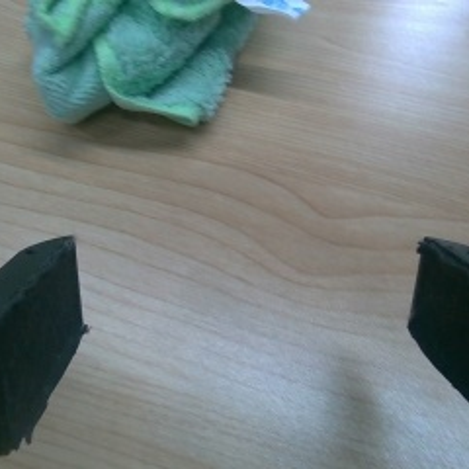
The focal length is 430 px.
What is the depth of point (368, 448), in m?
0.110
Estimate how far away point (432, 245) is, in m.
0.090
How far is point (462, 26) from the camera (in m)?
0.214
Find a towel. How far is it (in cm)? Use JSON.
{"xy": [137, 53], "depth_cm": 15.8}
